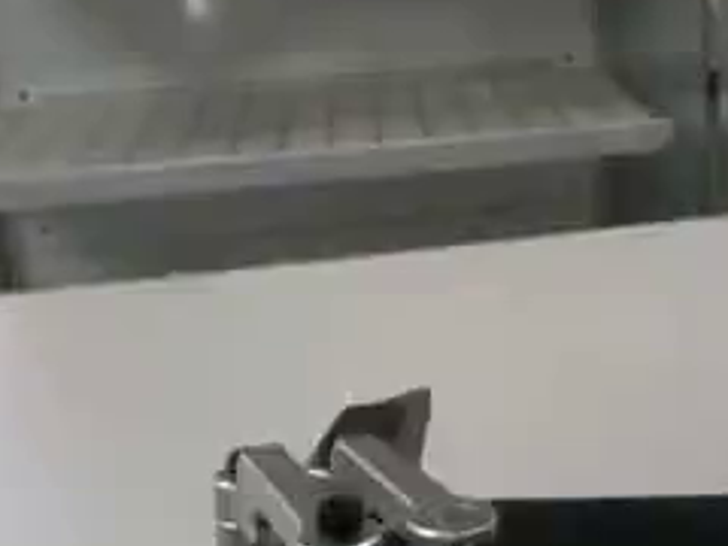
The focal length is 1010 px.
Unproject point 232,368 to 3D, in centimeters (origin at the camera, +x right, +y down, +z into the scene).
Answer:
(-6.5, 4.9, 56.5)

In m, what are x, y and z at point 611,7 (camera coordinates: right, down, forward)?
(0.375, -0.407, 1.487)

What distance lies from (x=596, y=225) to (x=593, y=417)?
1.182 m

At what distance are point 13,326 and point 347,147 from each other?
0.626m

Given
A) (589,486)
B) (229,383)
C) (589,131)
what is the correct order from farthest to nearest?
(589,131) → (229,383) → (589,486)

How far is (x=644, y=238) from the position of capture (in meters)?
0.678

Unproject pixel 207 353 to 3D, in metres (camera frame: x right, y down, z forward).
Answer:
(-0.080, 0.043, 0.589)

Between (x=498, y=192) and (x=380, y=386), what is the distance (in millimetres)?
1107

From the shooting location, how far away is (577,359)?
524mm

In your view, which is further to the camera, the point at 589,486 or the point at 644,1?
the point at 644,1

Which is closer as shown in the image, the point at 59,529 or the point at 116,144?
the point at 59,529

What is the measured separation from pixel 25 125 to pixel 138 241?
26.4 cm

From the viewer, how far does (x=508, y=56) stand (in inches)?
61.54

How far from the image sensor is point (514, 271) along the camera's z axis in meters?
0.649

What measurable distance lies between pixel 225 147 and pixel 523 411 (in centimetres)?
84.0

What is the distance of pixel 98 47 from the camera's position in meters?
1.561

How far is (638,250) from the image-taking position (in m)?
0.661

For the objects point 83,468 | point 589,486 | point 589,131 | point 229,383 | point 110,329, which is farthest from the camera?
point 589,131

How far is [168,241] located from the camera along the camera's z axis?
163.2 cm

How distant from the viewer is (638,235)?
68.6 cm

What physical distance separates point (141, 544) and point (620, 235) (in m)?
0.390

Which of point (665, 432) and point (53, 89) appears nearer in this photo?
point (665, 432)

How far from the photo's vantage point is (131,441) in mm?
506
